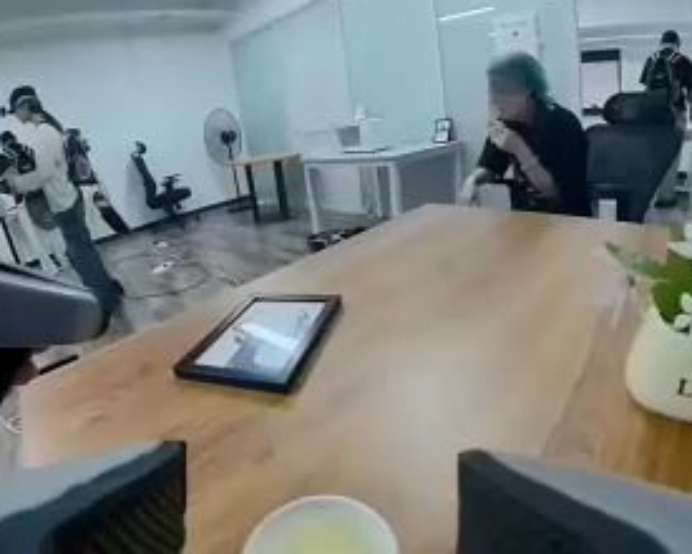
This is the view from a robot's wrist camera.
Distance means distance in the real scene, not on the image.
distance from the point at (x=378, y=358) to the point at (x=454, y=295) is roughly 0.18m
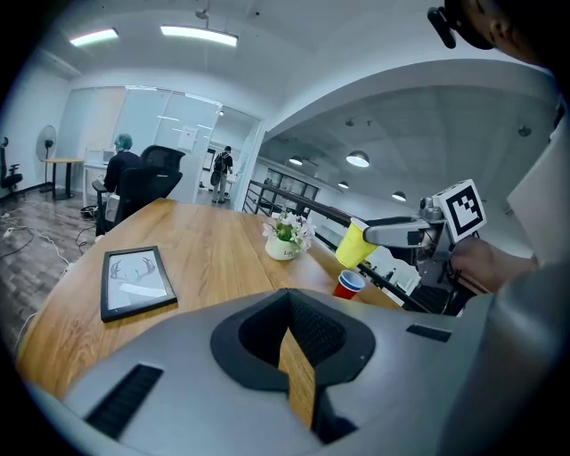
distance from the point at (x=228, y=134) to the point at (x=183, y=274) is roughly 4.25m
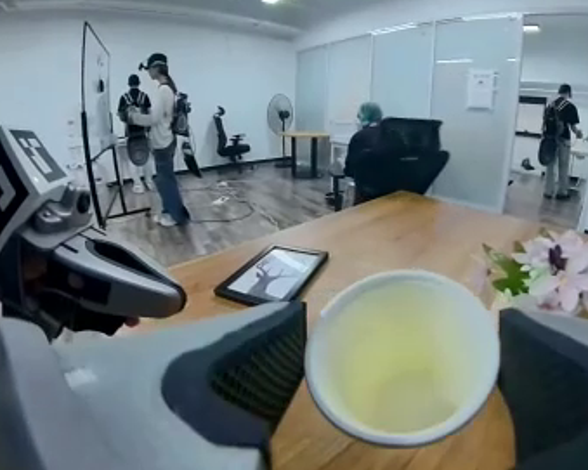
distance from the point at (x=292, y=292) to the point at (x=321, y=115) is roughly 4.68m
